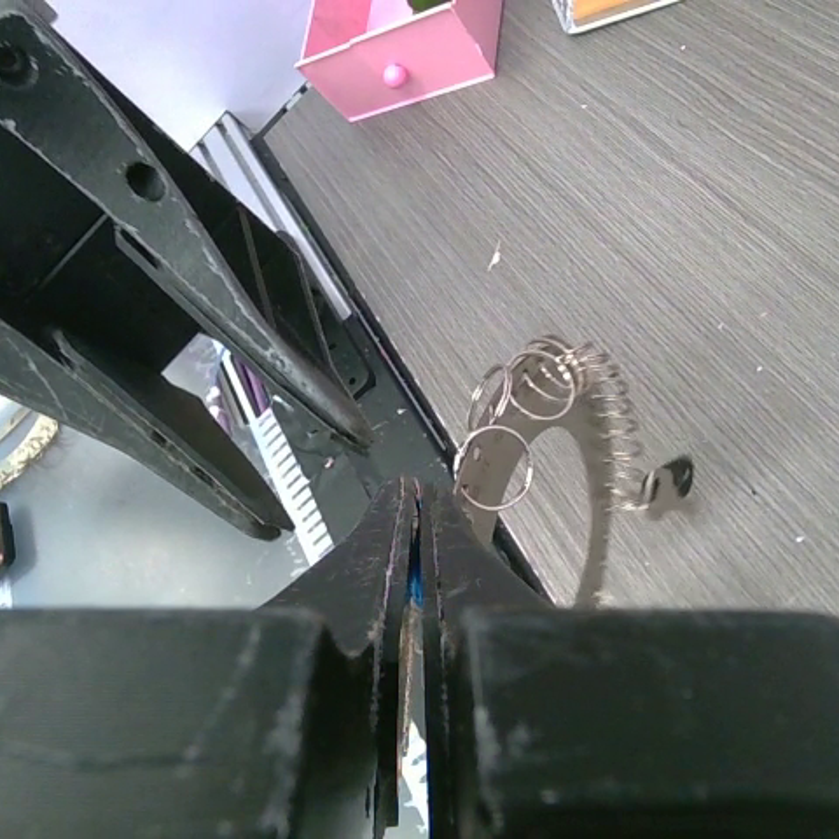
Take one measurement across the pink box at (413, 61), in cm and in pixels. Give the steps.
Actual size ≈ 15.6 cm
Opposite edges: (301, 61), (495, 61)
Size in pixels = 495 − 301 = 194 px
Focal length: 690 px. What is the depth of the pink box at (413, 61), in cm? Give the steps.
Depth = focal length × actual size / size in pixels = 690 × 15.6 / 194 = 55.5 cm
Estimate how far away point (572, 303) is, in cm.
44.9
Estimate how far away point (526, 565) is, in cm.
41.4
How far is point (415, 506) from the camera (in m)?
0.131
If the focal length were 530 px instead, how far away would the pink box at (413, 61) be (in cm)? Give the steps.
Depth = focal length × actual size / size in pixels = 530 × 15.6 / 194 = 42.6 cm
